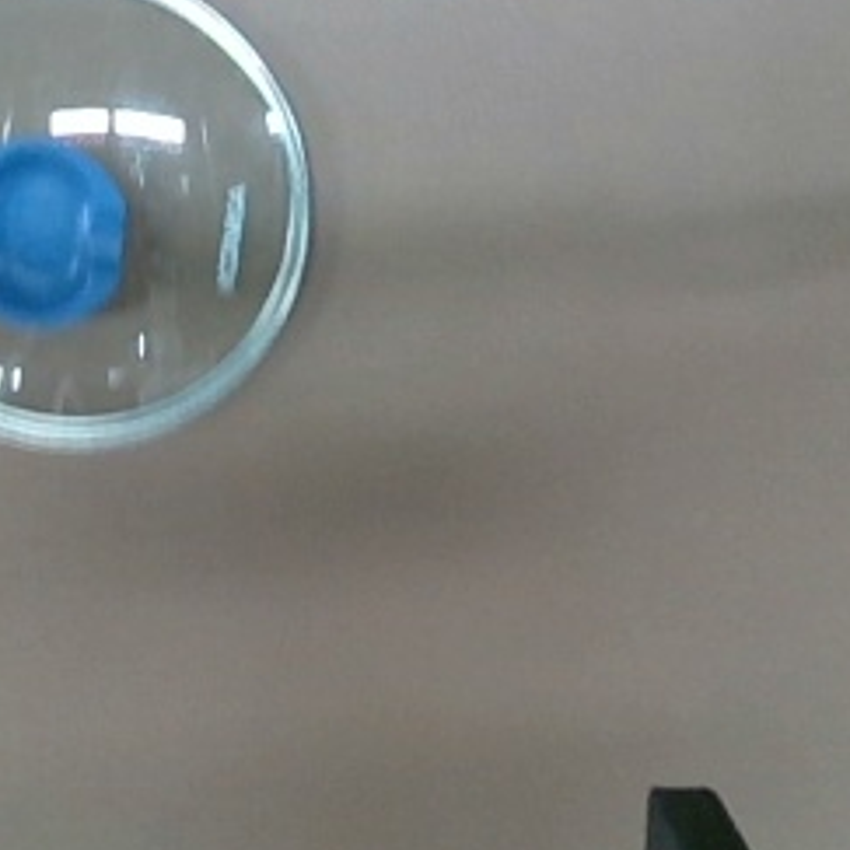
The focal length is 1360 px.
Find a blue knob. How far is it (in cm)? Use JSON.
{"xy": [36, 257], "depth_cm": 42.6}
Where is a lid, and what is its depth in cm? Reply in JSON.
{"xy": [61, 176], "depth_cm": 42.3}
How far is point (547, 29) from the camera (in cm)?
46.7
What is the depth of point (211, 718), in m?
0.520
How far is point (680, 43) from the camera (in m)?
0.469
